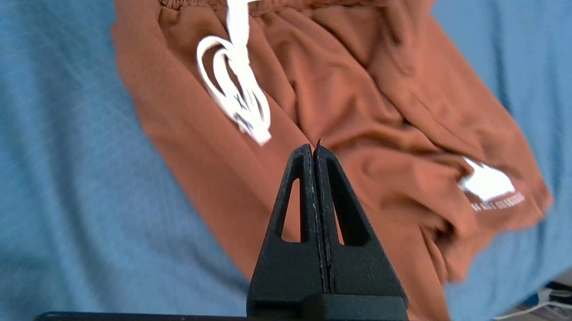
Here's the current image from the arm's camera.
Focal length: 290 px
<question>distance camera the spot at column 400, row 207
In centimeters, please.</question>
<answer>I'd say 30 centimetres.</answer>
<question>Please tell me the depth of the spot at column 370, row 180 as seen from the camera. In centimeters, please.</question>
<answer>About 28 centimetres.</answer>
<question>Roughly how far is the spot at column 317, row 136 from the spot at column 244, row 110 in the actual scene? In centimeters, please.</question>
<answer>Close to 7 centimetres.</answer>
<question>Estimate depth: the spot at column 317, row 136. In centimeters, please.</question>
<answer>It's 25 centimetres away.</answer>
<question>The spot at column 520, row 43 closer than 30 centimetres to the lens? Answer yes or no.</question>
<answer>No.</answer>
